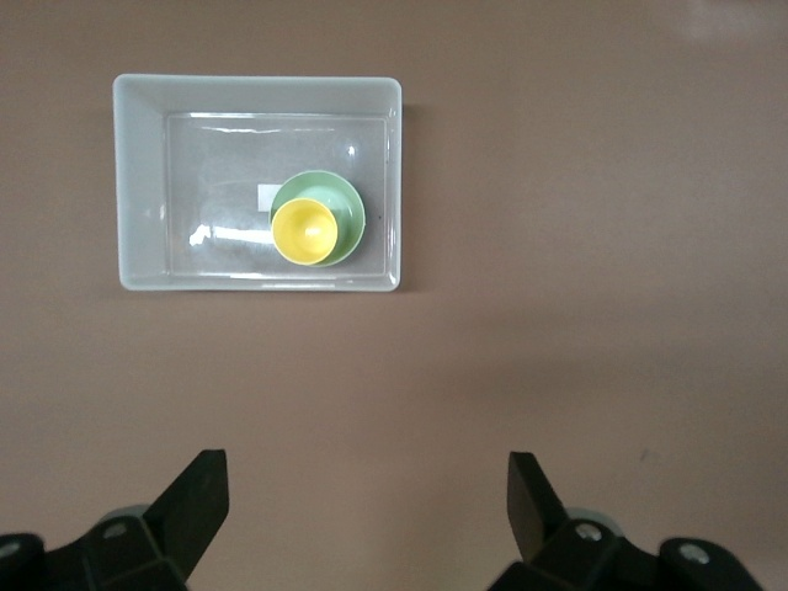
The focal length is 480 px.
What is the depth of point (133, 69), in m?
0.611
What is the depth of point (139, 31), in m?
0.608
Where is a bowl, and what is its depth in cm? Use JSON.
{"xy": [346, 203], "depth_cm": 61.1}
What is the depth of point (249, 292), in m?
0.640
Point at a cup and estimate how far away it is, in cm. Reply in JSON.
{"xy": [304, 233], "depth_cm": 57.6}
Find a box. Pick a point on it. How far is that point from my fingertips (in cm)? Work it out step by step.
Where the fingertips would meet: pixel (367, 481), depth ≈ 16.4 cm
Box: pixel (142, 185), depth ≈ 57.8 cm
Ahead = object depth - fingertip depth = 57.8 - 16.4 = 41.4 cm
Right of the fingertips ≈ -30.1 cm
Down from the fingertips ≈ -20.3 cm
Straight-line distance = √(ahead² + right² + down²) = √(41.4² + (-30.1)² + (-20.3)²) = 55.1 cm
